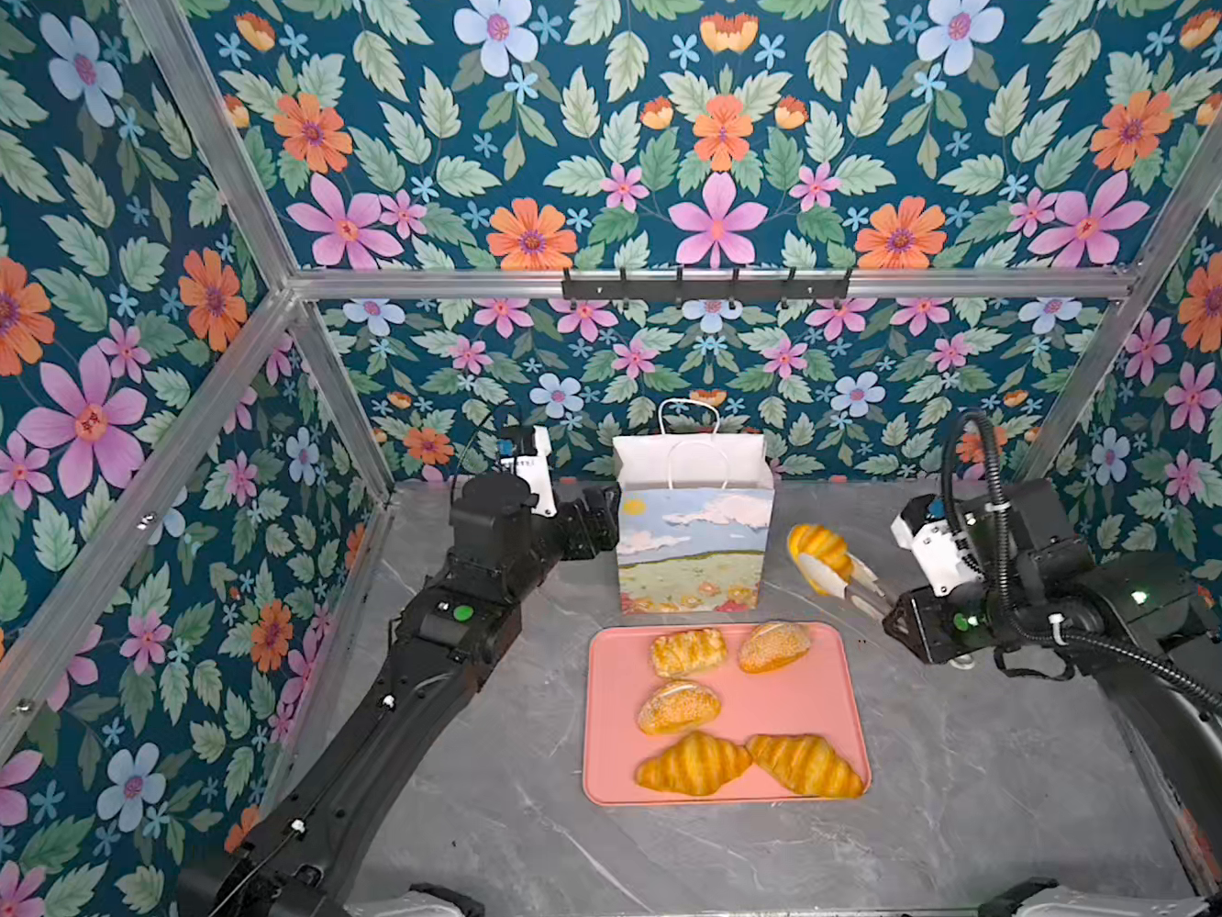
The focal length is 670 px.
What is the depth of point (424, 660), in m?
0.516
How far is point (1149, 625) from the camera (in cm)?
42.3
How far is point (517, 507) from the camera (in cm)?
56.2
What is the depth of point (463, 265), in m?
0.942
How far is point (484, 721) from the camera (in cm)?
96.0
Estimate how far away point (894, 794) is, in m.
0.884
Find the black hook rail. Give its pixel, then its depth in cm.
(680, 286), 92.2 cm
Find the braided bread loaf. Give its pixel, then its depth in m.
(675, 654), 0.963 m
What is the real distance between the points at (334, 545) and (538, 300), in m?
0.542
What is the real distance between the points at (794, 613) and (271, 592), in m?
0.775
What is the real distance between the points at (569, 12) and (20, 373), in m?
0.634
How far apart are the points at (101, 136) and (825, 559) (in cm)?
86.2
